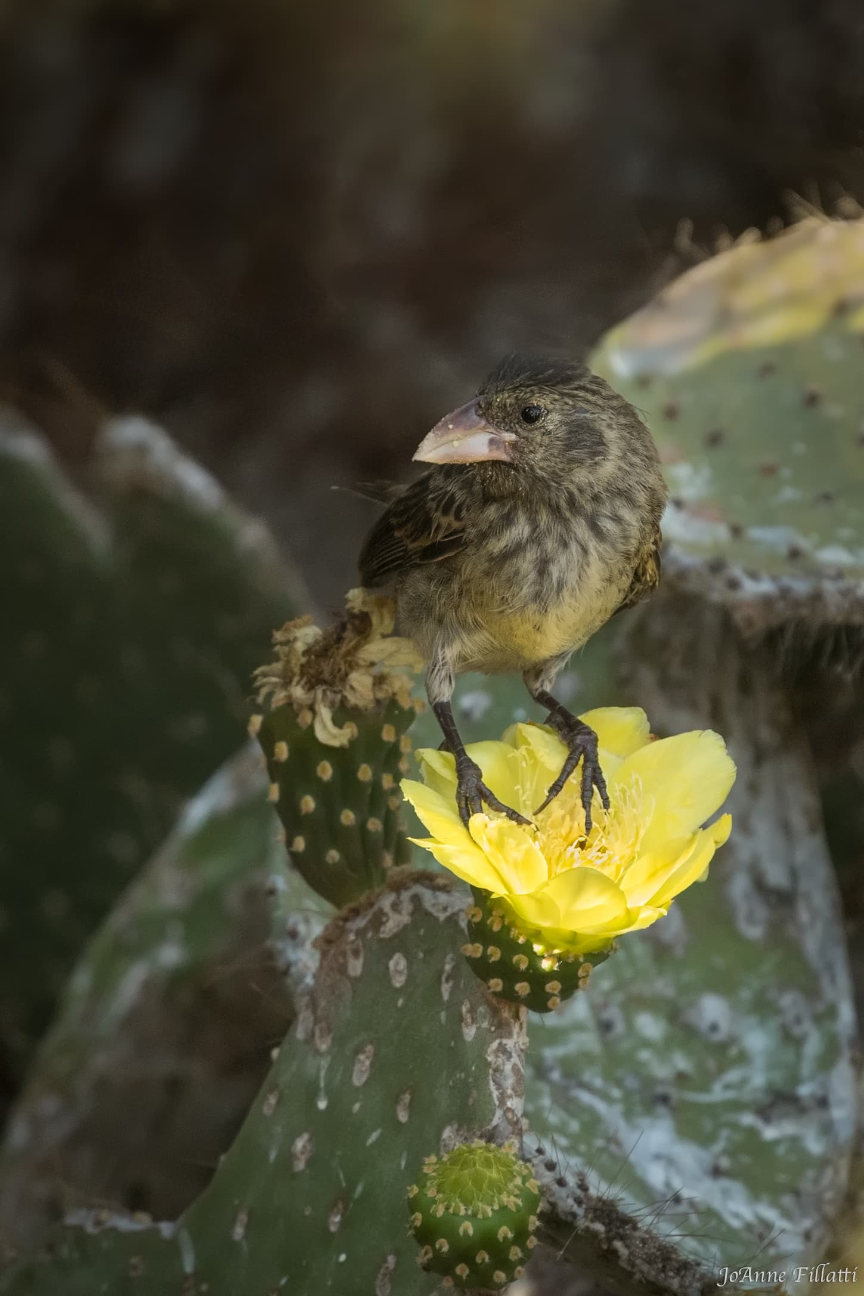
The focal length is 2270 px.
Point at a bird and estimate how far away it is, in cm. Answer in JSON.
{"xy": [522, 547], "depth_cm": 44.1}
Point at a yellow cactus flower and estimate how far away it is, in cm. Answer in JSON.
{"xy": [557, 840], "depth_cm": 40.1}
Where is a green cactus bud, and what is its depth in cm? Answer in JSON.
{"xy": [340, 745], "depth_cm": 45.1}
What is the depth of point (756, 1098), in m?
0.59
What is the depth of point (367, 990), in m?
0.44
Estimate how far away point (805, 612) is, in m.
0.58
